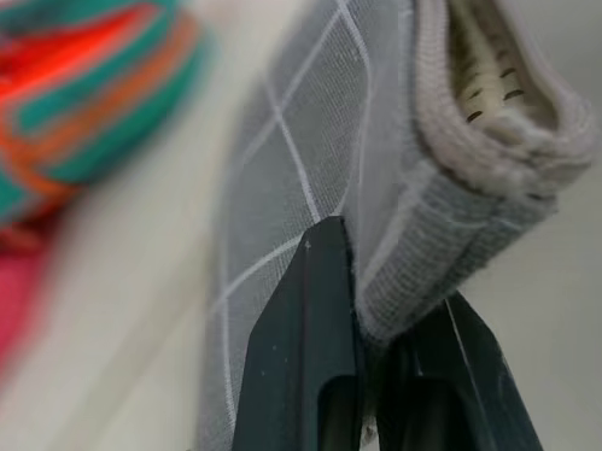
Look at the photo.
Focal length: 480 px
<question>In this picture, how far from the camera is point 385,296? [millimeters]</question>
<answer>approx. 62mm</answer>
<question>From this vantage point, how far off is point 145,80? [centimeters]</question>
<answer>approx. 32.0cm</answer>
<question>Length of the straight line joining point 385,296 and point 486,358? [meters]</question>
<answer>approx. 0.016m</answer>
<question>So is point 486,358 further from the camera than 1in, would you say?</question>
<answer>yes</answer>
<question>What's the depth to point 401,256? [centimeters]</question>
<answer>approx. 5.8cm</answer>
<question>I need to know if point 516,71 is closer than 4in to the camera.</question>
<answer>yes</answer>
